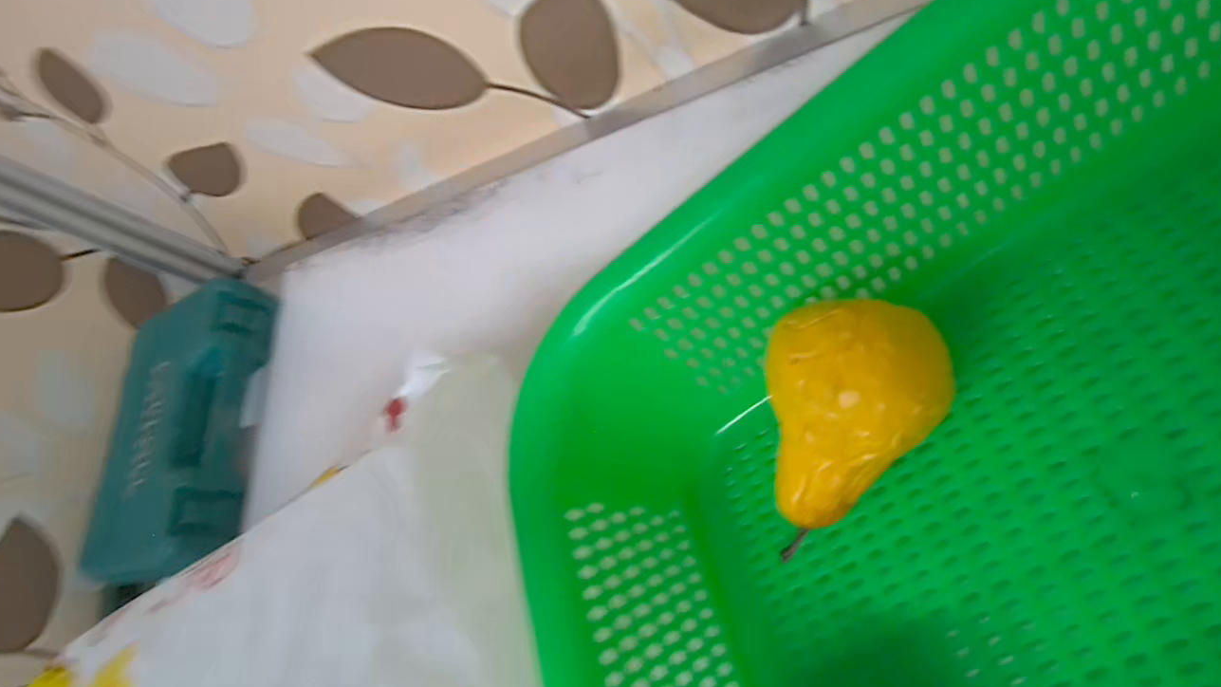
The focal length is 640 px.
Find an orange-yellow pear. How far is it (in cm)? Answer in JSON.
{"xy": [860, 362], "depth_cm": 22.2}
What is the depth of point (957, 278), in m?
0.264
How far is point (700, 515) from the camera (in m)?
0.296
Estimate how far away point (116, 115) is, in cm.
45.8
